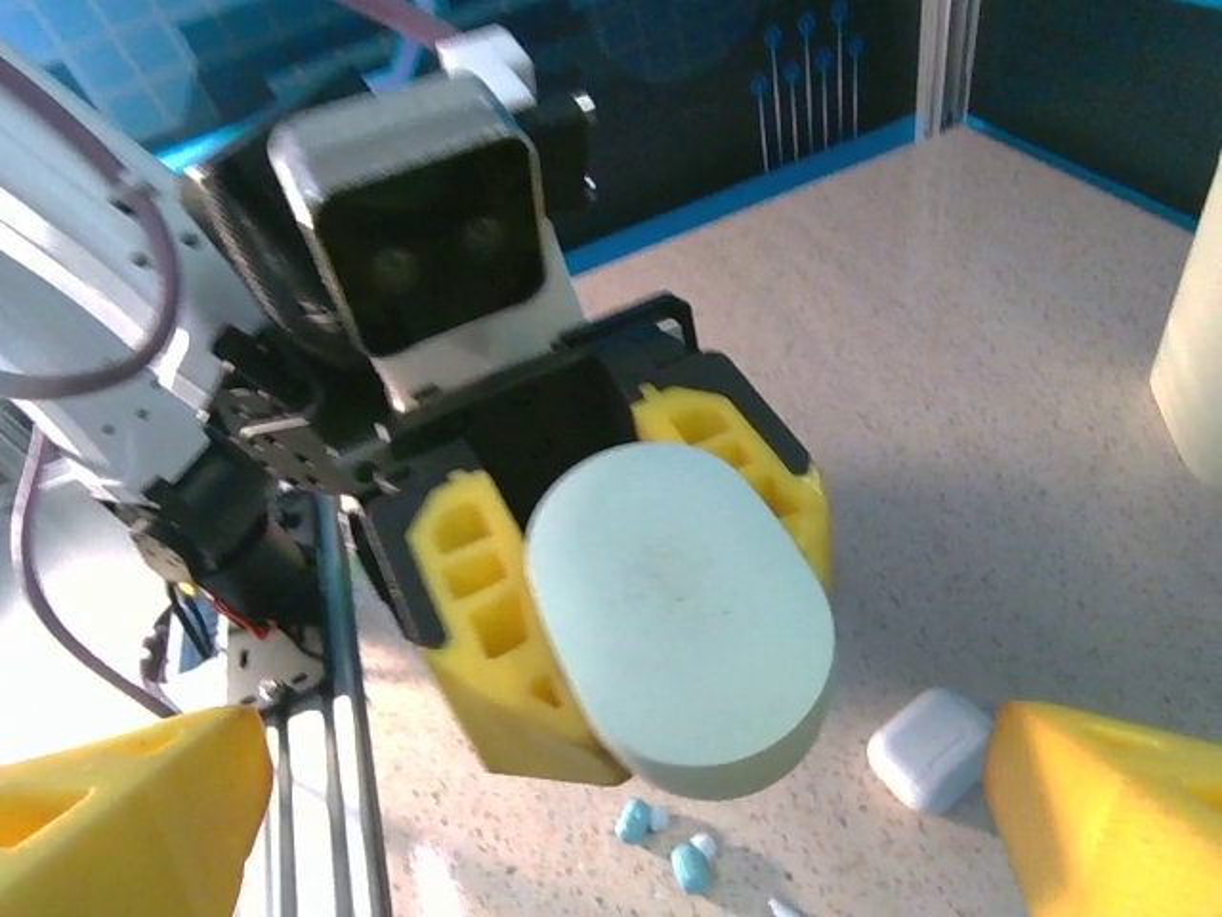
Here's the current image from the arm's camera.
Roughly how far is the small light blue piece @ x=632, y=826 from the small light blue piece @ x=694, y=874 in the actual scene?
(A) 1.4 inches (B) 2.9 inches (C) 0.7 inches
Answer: A
